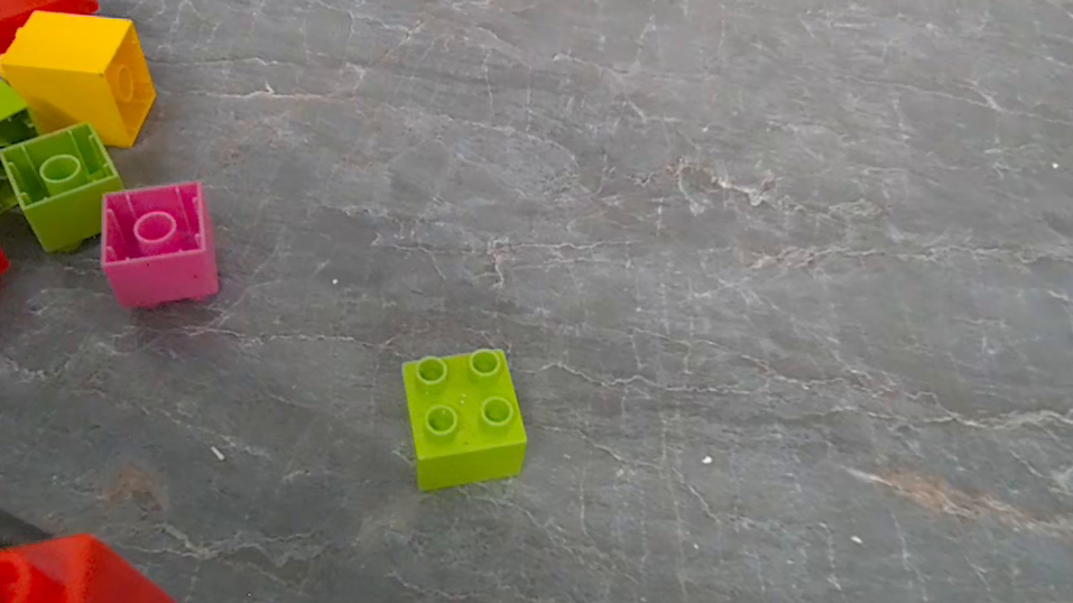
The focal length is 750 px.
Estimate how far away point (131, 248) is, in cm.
25.5
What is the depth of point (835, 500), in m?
0.230
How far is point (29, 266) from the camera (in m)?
0.264
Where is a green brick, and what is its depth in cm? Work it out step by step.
Position in the image: (463, 405)
Opposite edges: (457, 355), (475, 481)
Span in pixels = √((475 - 457)² + (481 - 355)²) = 127 px
Real span ≈ 3.5 cm
Depth = focal length · real span / span in pixels = 750 · 3.5 / 127 = 20.7 cm
